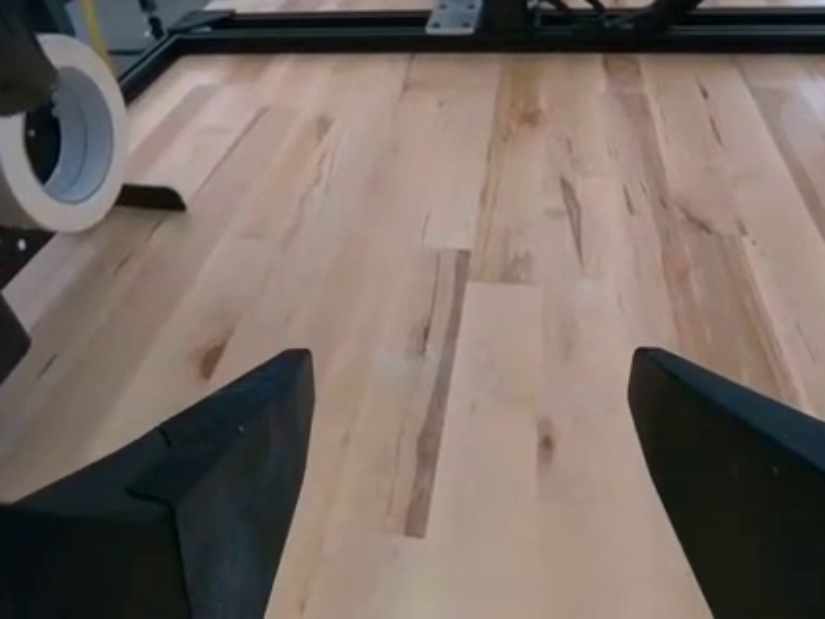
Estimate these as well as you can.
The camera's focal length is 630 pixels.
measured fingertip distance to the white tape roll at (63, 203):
13.8 in
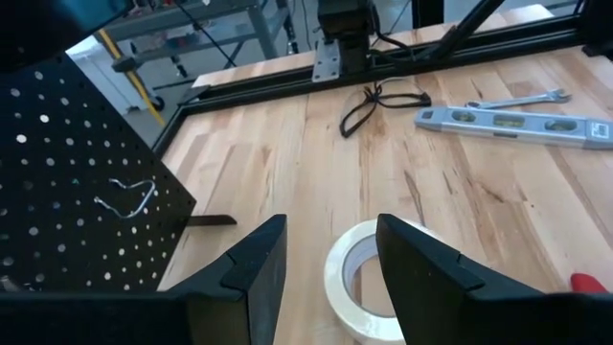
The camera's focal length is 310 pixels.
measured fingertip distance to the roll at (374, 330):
6.8 in
